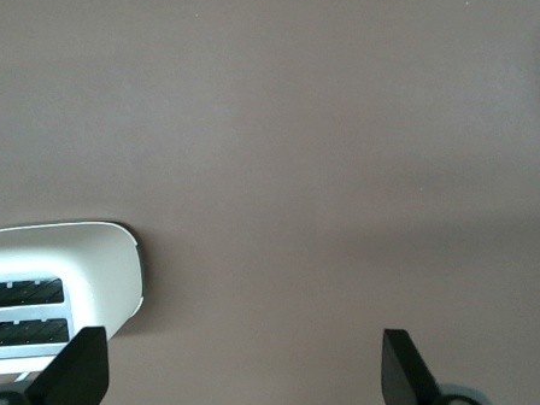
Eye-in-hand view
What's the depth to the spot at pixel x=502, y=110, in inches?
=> Approximately 23.4 in.
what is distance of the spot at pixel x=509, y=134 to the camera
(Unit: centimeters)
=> Somewhere near 59.7 cm.
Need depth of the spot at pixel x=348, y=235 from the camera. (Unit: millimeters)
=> About 620 mm.
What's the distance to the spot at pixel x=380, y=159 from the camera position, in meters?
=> Looks like 0.606 m.
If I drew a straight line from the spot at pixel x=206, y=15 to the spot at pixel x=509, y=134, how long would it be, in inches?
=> Approximately 16.6 in.
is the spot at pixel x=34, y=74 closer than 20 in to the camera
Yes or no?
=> no
